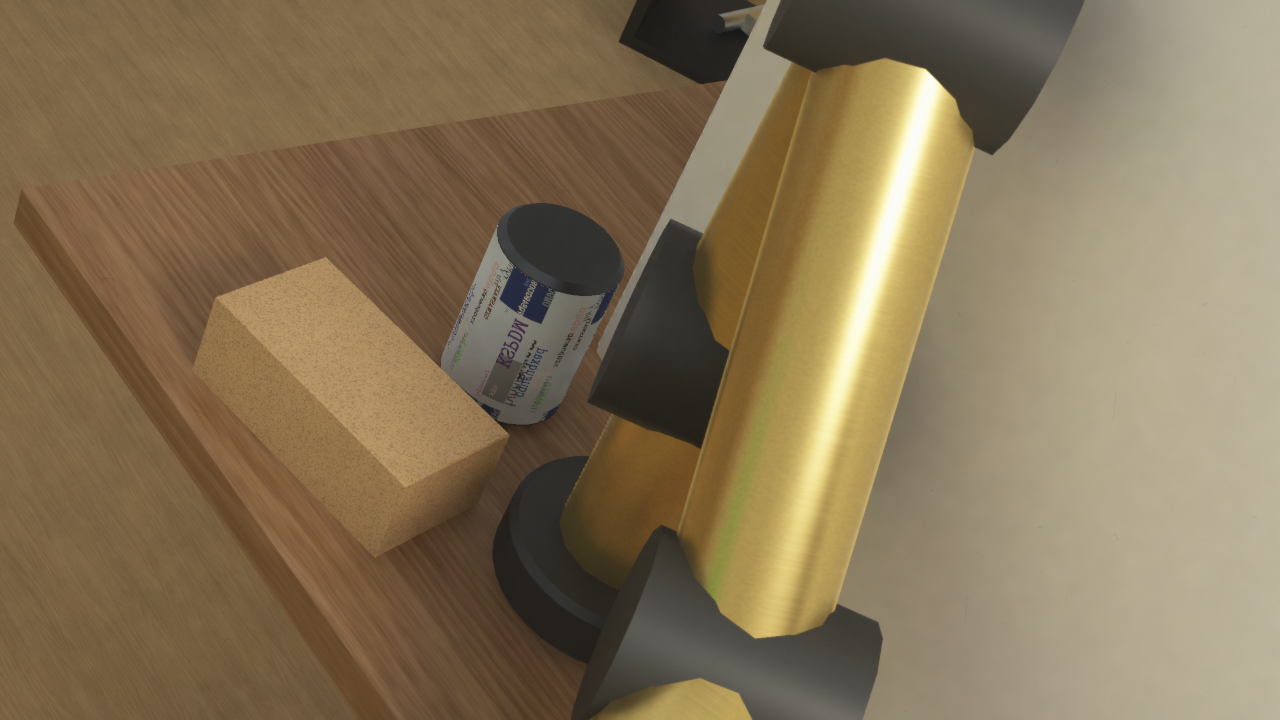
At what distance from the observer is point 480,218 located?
1270mm

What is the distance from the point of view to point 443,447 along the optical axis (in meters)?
1.02

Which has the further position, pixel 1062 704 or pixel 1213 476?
pixel 1062 704

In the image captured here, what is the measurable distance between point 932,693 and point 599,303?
28.0cm

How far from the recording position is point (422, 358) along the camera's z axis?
42.00 inches

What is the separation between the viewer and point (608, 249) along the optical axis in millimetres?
1106

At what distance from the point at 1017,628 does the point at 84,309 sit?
0.54 metres

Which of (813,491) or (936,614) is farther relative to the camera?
(936,614)

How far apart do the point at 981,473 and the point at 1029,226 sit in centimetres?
11.8

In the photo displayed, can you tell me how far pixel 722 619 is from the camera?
32.99 inches

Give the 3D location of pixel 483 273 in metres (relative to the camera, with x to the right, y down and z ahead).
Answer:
(-0.086, -0.047, 1.098)

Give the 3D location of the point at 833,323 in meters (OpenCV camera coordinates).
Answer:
(0.079, -0.015, 0.820)

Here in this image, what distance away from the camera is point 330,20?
8.507 feet

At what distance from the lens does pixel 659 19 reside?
113.23 inches

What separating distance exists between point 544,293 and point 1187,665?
402 mm

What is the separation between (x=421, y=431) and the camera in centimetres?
102.6

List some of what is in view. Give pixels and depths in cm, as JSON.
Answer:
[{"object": "box", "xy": [349, 404], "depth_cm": 102.0}]

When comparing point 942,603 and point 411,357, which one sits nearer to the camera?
point 942,603
